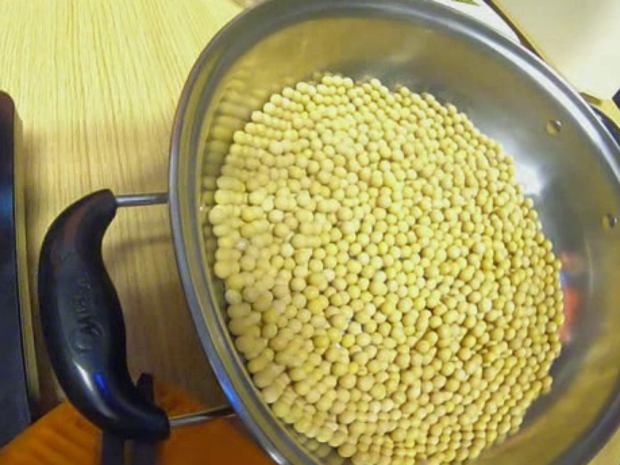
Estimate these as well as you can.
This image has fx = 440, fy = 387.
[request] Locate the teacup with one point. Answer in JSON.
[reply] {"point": null}
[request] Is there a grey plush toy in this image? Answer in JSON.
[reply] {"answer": false}
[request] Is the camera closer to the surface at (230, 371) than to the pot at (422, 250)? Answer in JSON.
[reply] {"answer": true}
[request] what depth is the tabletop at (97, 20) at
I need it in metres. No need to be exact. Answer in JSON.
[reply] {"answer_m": 0.21}
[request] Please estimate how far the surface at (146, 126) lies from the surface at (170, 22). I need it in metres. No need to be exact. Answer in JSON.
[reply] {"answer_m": 0.10}
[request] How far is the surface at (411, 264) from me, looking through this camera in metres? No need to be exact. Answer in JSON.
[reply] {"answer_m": 0.19}
